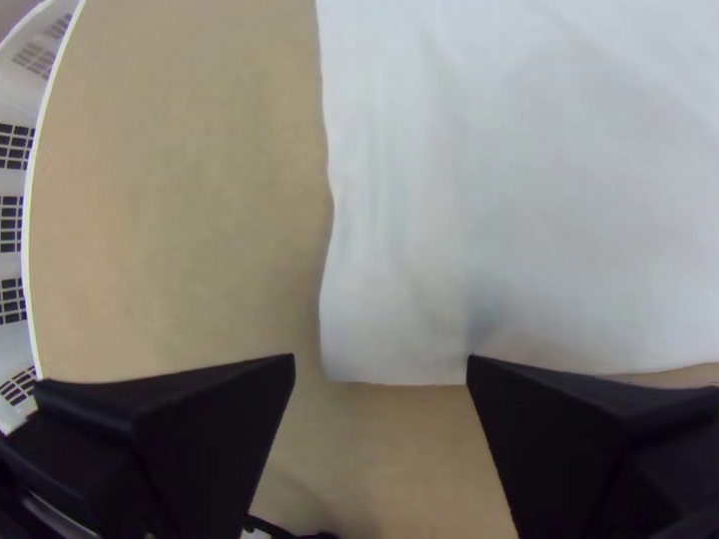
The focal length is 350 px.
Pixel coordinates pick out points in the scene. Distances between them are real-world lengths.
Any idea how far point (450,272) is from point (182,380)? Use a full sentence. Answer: The direct distance between point (450,272) and point (182,380) works out to 103 millimeters.
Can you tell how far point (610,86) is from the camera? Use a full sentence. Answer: The depth of point (610,86) is 111 millimeters.
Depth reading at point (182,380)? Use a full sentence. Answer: Point (182,380) is at a depth of 65 millimeters.
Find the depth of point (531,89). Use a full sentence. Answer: Point (531,89) lies at roughly 119 millimeters from the camera.
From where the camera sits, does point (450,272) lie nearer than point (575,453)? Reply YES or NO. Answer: NO.
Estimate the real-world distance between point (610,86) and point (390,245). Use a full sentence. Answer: From point (610,86) to point (390,245) it is 131 millimeters.
